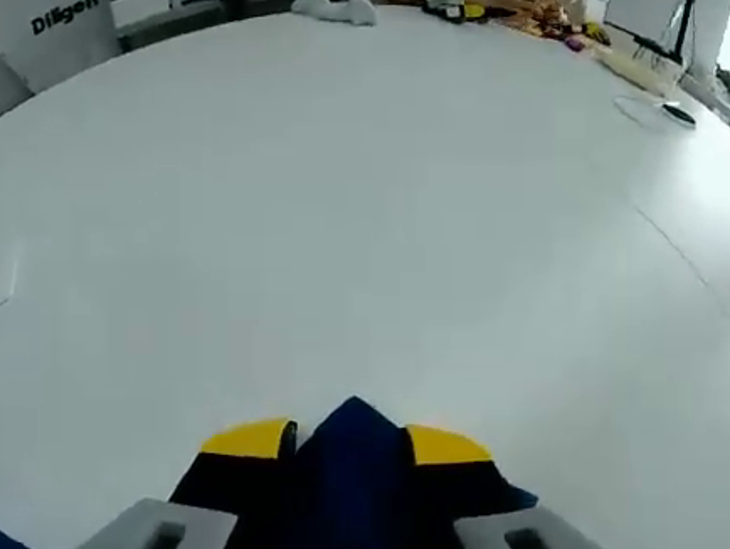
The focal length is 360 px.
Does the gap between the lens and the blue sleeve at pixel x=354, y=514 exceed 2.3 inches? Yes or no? yes
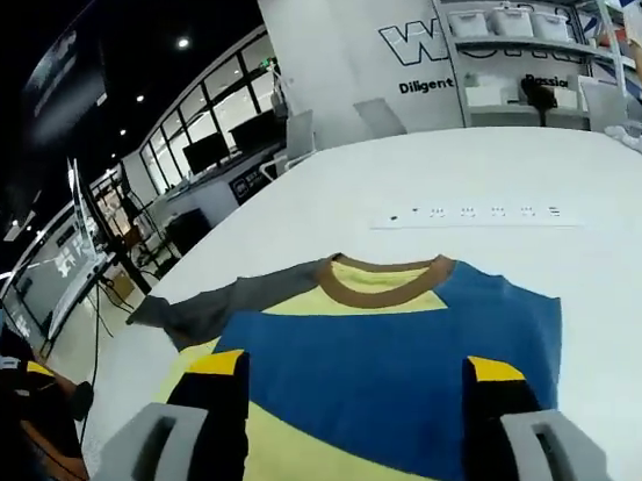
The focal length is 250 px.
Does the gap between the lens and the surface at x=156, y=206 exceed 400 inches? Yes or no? no
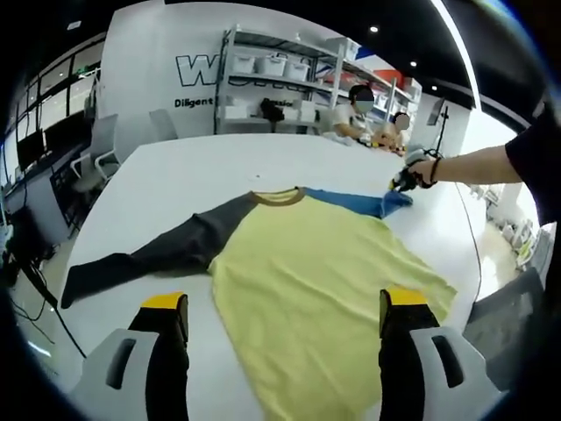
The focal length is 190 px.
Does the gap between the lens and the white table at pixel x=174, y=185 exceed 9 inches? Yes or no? yes
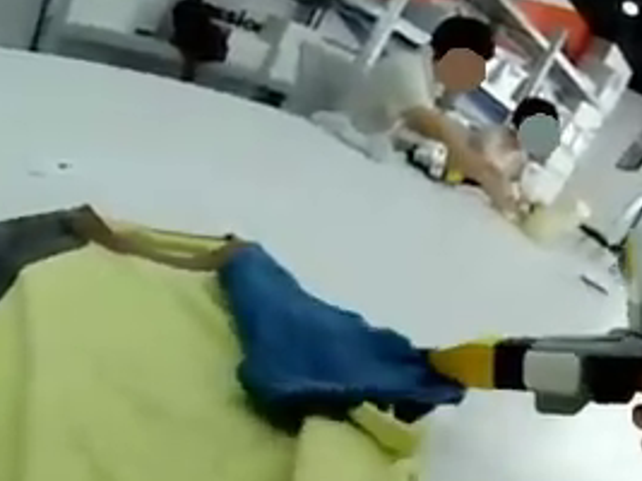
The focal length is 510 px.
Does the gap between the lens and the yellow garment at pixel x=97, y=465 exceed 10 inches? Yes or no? no
